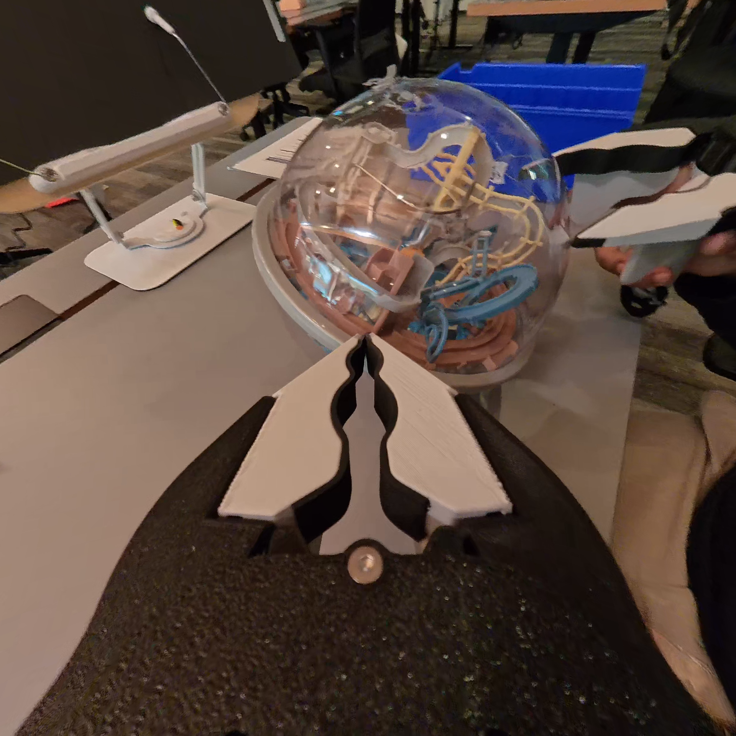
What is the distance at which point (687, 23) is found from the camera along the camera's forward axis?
1059mm

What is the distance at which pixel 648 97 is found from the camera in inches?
99.63

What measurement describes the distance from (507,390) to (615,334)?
130 millimetres

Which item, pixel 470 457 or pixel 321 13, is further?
pixel 321 13

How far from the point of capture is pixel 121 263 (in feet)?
1.43

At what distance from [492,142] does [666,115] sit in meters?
2.19

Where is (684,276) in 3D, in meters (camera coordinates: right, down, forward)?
(0.282, -0.081, 0.274)

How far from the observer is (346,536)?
0.22 meters

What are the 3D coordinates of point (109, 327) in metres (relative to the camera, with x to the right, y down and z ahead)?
(-0.307, -0.048, 0.366)

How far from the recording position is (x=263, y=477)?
0.07 metres

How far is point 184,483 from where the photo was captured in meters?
0.07

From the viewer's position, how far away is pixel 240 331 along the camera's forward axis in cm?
34.5

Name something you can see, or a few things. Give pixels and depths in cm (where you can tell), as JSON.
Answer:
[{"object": "grey table", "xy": [159, 398], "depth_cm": 29.9}, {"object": "clear plastic ball", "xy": [409, 238]}, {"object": "blue bin", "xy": [557, 99], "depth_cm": 50.2}]

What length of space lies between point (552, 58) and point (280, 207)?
1.84 metres

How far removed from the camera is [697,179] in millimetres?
201

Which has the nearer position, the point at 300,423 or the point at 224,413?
the point at 300,423

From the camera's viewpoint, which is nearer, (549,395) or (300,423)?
(300,423)

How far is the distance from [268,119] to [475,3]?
2.10 m
